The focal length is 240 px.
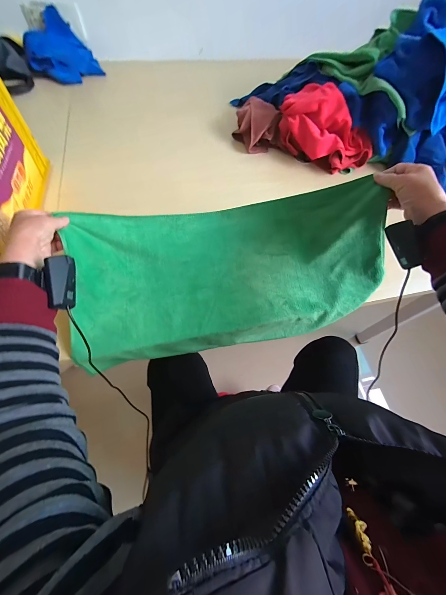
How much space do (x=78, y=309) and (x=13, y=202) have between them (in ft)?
0.928

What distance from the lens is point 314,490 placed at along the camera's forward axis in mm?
131

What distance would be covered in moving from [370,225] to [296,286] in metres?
0.179

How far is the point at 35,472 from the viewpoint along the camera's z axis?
0.581 feet

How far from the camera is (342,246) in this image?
19.22 inches

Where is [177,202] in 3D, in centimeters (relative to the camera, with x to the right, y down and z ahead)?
(-13.2, -27.8, 68.9)

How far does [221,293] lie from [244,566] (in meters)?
0.404

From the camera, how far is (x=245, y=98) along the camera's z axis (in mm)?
863

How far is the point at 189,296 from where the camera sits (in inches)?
18.82

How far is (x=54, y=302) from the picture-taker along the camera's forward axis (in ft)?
0.986

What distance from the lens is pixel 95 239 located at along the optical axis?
0.432m

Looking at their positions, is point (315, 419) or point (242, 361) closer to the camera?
point (315, 419)

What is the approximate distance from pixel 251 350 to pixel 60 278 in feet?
3.260

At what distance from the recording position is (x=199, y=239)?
51.6 centimetres

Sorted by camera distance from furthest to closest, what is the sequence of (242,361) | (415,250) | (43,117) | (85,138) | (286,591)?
(242,361) > (43,117) > (85,138) > (415,250) > (286,591)

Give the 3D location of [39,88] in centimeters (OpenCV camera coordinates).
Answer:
(-67.6, -77.0, 86.9)

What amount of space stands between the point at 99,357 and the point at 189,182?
0.543m

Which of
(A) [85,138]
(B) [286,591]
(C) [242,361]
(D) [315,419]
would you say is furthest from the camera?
(C) [242,361]

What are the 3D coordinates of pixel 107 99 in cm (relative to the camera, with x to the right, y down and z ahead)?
(-39.7, -68.1, 81.1)

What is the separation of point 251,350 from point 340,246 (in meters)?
0.802

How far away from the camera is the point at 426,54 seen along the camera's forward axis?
1.911ft

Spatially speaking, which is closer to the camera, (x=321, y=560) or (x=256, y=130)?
(x=321, y=560)

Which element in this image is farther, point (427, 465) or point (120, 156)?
point (120, 156)
